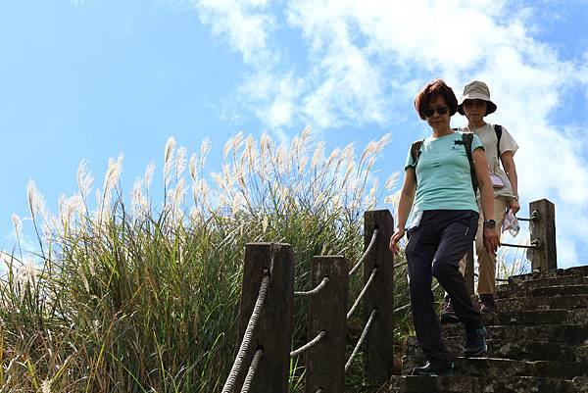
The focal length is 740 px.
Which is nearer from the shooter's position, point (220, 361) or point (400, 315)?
point (220, 361)

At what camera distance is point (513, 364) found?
404 centimetres

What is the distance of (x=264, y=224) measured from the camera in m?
4.77

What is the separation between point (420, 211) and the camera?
160 inches

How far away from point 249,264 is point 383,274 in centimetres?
213

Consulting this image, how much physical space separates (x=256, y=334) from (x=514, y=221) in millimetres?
3030

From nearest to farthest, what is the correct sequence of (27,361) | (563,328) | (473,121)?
1. (27,361)
2. (563,328)
3. (473,121)

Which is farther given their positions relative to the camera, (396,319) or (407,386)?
(396,319)

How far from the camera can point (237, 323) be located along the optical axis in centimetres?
440

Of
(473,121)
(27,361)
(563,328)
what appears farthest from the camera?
(473,121)

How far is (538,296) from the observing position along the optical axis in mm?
5953

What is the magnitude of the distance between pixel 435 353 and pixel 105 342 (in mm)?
1805

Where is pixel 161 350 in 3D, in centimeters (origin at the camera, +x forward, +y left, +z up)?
(410, 73, -85)

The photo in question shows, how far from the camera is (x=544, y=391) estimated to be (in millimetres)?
3840

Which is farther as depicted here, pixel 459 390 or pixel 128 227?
pixel 128 227

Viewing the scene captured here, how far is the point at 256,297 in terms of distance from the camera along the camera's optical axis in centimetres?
297

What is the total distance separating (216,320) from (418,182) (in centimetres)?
142

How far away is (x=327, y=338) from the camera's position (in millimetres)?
3947

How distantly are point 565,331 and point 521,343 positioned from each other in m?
0.30

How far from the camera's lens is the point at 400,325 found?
580 centimetres

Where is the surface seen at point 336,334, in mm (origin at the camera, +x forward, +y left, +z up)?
(3934, -226, -732)

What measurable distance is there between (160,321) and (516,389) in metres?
2.02

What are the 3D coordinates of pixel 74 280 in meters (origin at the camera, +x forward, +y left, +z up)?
(4.97, 1.47, -0.56)
